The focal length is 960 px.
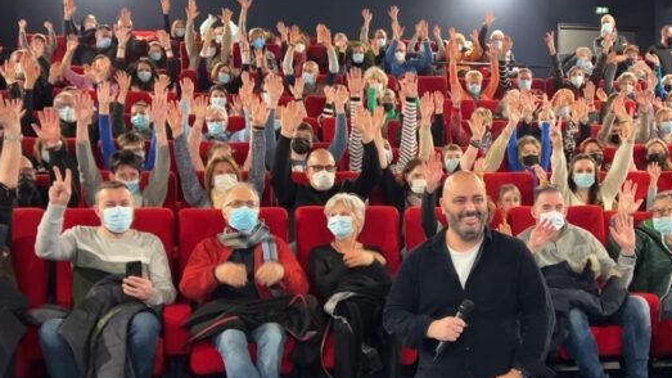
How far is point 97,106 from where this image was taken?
21.0 ft

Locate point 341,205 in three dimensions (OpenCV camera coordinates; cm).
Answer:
(2, 6, 359)

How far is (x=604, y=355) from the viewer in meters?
3.63

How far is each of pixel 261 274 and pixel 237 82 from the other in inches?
185

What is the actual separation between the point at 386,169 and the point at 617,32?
863 centimetres

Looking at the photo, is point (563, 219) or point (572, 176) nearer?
point (563, 219)

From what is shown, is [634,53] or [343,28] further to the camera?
[343,28]

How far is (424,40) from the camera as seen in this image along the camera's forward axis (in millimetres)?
8918

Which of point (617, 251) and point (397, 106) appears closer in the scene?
point (617, 251)

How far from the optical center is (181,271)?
3.79 m

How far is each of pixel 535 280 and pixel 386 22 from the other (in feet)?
32.3

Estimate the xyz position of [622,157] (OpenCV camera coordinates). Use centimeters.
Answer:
(139, -16, 454)

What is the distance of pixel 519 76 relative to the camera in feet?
26.7

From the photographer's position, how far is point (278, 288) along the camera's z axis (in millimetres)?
3527

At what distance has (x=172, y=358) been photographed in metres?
3.51

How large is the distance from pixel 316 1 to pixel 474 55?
309cm

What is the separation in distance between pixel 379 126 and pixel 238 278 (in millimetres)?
1340

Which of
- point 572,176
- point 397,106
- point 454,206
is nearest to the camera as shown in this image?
point 454,206

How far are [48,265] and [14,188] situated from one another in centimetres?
32

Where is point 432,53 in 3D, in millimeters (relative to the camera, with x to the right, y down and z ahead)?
(913, -1274, 9038)

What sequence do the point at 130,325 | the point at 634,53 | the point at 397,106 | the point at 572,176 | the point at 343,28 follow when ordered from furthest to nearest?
the point at 343,28
the point at 634,53
the point at 397,106
the point at 572,176
the point at 130,325

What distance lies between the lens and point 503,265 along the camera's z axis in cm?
271

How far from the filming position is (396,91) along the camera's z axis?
7.76m
